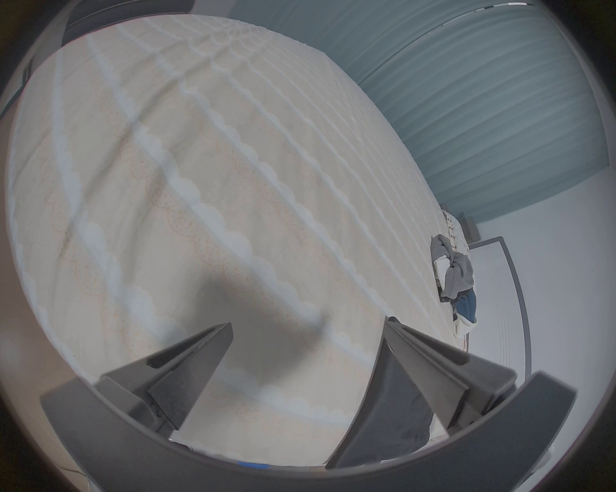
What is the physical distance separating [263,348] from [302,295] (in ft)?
0.180

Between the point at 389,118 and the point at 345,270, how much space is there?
59.35 inches

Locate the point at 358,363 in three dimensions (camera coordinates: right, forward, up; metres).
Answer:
(0.060, 0.162, -0.135)

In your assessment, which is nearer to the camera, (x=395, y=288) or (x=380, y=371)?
(x=380, y=371)

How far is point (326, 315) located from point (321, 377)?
0.060 metres

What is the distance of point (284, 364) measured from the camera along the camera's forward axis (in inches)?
4.53

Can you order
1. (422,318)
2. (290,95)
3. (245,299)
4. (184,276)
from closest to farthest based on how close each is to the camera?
(184,276) → (245,299) → (290,95) → (422,318)

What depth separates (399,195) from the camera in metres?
0.402

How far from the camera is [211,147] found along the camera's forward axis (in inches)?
4.95

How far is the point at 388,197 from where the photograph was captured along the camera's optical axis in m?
0.338

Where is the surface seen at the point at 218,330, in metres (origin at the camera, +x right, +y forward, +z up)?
(-0.046, 0.075, -0.045)

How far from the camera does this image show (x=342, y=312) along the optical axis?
0.551ft

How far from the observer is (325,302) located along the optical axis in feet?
0.519

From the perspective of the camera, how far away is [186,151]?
11.0cm

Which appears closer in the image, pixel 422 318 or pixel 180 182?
pixel 180 182

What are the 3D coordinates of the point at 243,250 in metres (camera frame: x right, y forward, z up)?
(-0.048, 0.123, -0.004)

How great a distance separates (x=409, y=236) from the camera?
36.2 cm

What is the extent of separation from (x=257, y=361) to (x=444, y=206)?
1.912 metres

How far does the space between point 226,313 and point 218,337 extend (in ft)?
0.100

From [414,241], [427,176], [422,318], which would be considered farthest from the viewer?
[427,176]

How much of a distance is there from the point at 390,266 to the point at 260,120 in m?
0.287

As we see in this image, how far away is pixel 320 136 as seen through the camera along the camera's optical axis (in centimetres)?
24.2

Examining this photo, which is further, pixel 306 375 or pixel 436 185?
pixel 436 185
